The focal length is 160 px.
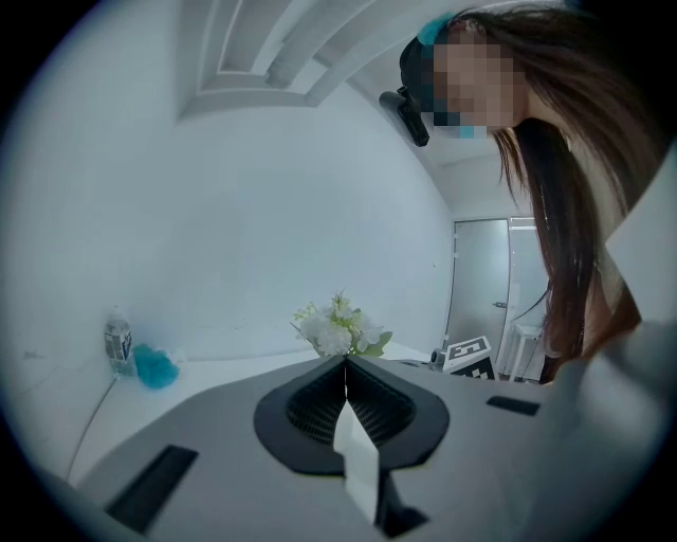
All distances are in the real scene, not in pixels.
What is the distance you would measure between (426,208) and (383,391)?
1.79 meters

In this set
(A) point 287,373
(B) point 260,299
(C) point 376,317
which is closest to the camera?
(A) point 287,373

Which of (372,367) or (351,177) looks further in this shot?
(351,177)

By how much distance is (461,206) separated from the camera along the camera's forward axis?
6.394 ft

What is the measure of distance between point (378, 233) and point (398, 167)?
25.62 inches

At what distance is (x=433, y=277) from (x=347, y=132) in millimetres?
1568

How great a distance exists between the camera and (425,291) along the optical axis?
1468 millimetres

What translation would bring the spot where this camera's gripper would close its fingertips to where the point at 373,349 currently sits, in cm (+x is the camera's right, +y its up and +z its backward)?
(4.0, -5.4, -9.1)

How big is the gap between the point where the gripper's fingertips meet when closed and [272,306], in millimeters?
531

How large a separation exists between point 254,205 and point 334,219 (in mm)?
361

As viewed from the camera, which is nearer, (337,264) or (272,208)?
(272,208)

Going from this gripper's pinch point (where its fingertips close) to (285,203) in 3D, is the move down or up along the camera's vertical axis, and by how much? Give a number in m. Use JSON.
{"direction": "up", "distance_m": 0.316}

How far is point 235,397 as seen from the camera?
0.05 metres

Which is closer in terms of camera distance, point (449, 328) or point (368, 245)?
point (368, 245)

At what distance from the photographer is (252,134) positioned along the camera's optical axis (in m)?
0.46

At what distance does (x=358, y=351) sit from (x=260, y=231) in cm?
51.4

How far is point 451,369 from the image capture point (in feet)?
0.47

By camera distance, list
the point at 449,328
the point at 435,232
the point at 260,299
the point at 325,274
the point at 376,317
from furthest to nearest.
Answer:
the point at 449,328 → the point at 435,232 → the point at 376,317 → the point at 325,274 → the point at 260,299

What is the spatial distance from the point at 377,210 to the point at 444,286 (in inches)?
66.09

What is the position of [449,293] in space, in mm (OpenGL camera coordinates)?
(1658, -343, -2108)

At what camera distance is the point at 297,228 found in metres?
0.62

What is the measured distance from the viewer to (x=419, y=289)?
4.481ft

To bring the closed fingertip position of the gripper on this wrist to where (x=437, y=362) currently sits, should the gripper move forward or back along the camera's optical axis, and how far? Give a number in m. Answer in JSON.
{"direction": "forward", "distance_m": 0.090}

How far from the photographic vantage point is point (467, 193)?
1.88 metres

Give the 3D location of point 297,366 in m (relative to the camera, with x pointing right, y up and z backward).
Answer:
(-0.024, -0.057, -0.085)

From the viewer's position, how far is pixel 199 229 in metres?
0.40

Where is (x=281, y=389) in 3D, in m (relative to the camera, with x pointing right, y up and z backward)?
(-0.026, -0.054, -0.061)
